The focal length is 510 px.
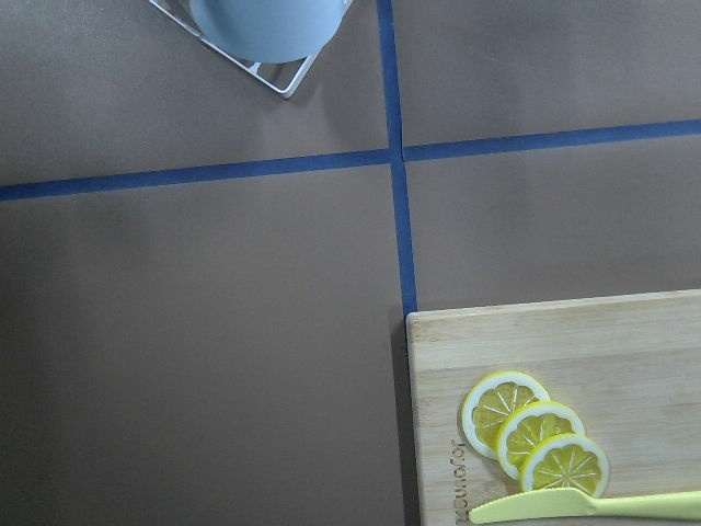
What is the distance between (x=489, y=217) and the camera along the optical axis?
32.6 centimetres

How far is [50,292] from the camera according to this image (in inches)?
12.99

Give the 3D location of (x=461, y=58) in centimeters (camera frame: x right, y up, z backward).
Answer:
(7.0, 13.1, -32.2)

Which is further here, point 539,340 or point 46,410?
point 46,410

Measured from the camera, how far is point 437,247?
0.33 metres

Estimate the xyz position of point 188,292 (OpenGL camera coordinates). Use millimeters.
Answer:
(-105, -17, -330)

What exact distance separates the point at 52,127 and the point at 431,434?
310 mm

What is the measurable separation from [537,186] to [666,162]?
0.08 meters

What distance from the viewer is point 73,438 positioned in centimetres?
33.4

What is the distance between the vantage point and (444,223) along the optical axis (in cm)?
32.7

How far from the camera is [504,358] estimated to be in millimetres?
313

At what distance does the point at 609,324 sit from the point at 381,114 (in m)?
0.19

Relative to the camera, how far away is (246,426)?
13.06 inches

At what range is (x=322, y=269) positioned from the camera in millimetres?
328

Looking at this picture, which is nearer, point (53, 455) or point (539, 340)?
point (539, 340)

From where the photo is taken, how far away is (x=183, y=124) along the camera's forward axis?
326 mm

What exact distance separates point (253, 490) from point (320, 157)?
8.69 inches

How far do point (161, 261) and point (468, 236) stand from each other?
0.650 ft

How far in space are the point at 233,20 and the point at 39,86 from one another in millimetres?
189

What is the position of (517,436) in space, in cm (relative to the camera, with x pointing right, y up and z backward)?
(10.1, -10.3, -30.8)
